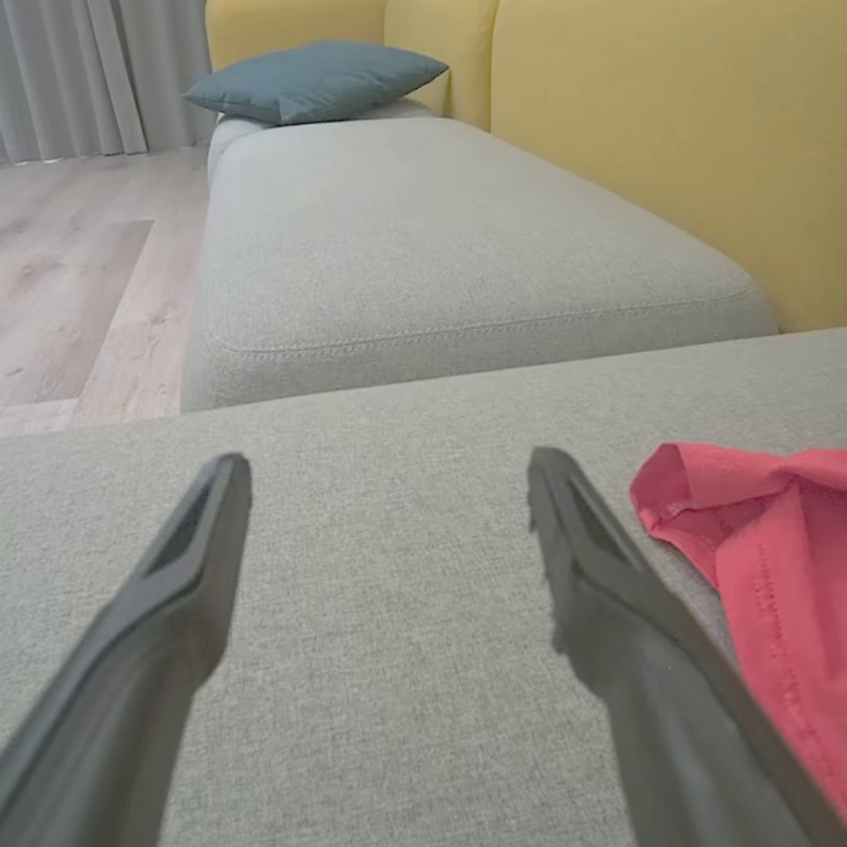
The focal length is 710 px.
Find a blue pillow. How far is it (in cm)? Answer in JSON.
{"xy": [315, 80], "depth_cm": 156.6}
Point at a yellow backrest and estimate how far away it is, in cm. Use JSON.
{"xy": [831, 80], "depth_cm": 61.0}
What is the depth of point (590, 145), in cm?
107.6
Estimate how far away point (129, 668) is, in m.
0.068
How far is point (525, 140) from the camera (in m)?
1.329
